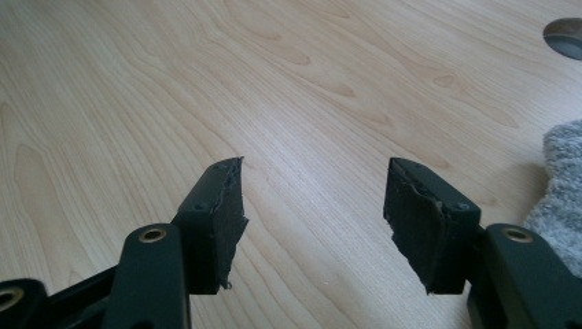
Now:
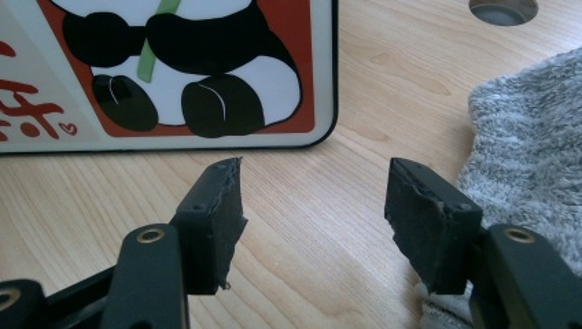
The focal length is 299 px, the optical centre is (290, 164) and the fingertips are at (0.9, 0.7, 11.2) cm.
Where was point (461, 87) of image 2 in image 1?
[531, 121]
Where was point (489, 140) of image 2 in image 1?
[570, 185]
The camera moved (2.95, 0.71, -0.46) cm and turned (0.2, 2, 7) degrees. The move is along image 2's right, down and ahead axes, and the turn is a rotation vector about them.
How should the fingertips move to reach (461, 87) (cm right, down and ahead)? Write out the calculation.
In image 1: (531, 121)
Lens distortion: small
Without the rotation = (531, 121) rotated by (-0.2, -2, -7) degrees = (507, 96)
Parallax in x = 507 − 461 = 46 px
Pixels from centre = 507 − 290 = 217 px
Depth = (focal length × move right − pixels from centre × move ahead) ÷ parallax = (299 × 2.95 − 217 × (-0.46)) ÷ 46 = (882.05 − (-99.82)) ÷ 46 = 981.87 ÷ 46 = 21.3 cm
Right of the camera ≈ 12.3 cm
Down from the camera ≈ -5.6 cm
Offset = (right, down, depth) − fingertips = (12.3, -5.6, 21.3) − (0.9, 0.7, 11.2) = (11.4, -6.3, 10.1) cm
Is that point where the fingertips would close? no
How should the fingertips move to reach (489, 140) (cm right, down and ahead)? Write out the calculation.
In image 1: (570, 185)
Lens distortion: small
Without the rotation = (570, 185) rotated by (-0.2, -2, -7) degrees = (552, 153)
Parallax in x = 552 − 489 = 63 px
Pixels from centre = 552 − 290 = 262 px
Depth = (focal length × move right − pixels from centre × move ahead) ÷ parallax = (299 × 2.95 − 262 × (-0.46)) ÷ 63 = (882.05 − (-120.52)) ÷ 63 = 1002.57 ÷ 63 = 15.9 cm
Right of the camera = (x − centre x) × depth ÷ focal length = (489 − 290) × 15.9 ÷ 299 = 10.6 cm
Down from the camera = (y − centre y) × depth ÷ focal length = (140 − 164) × 15.9 ÷ 299 = -1.3 cm
Offset = (right, down, depth) − fingertips = (10.6, -1.3, 15.9) − (0.9, 0.7, 11.2) = (9.7, -2.0, 4.7) cm
Is that point where the fingertips would close? no
